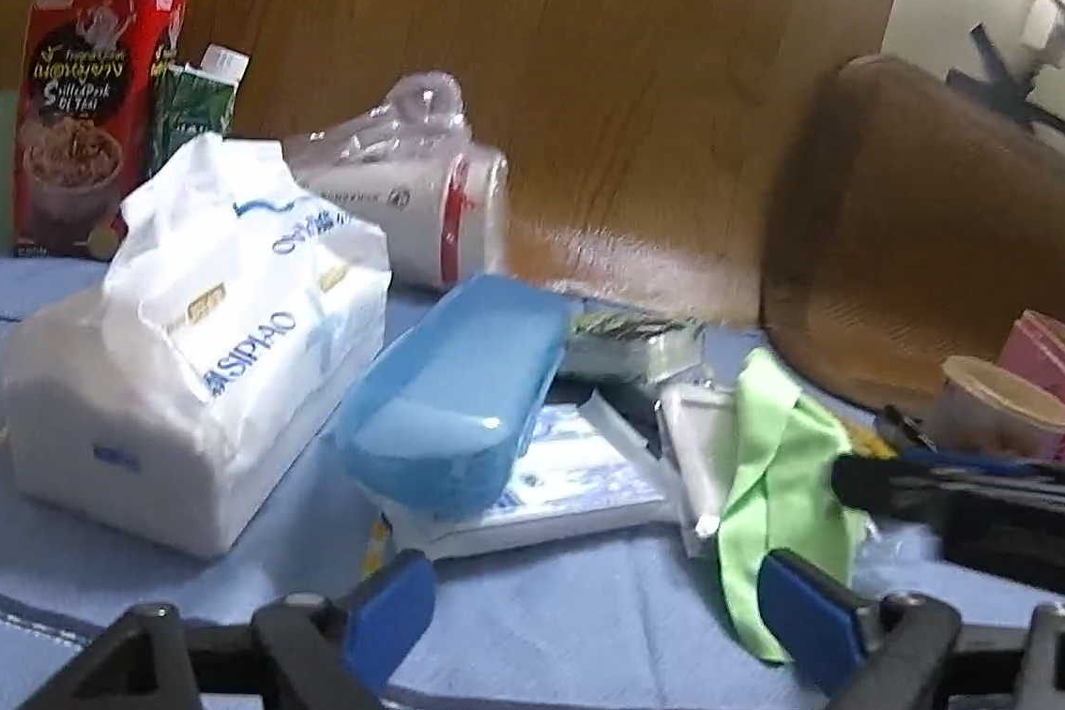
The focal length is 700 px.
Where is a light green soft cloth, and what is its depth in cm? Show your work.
Location: (768, 469)
Opposite edges: (724, 499), (869, 519)
Apparent size = √((869 - 724)² + (519 - 499)²) = 146 px
True size ≈ 5.1 cm
Distance from the camera = focal length × true size / apparent size = 700 × 5.1 / 146 = 24.5 cm
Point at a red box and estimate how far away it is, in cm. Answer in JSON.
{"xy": [93, 103], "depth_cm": 28.8}
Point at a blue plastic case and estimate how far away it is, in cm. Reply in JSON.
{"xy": [449, 403], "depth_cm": 19.3}
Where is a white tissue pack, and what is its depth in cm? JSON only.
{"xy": [196, 366], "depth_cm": 17.2}
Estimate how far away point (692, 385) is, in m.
0.316
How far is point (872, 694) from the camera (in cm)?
7.3
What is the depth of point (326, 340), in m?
0.231
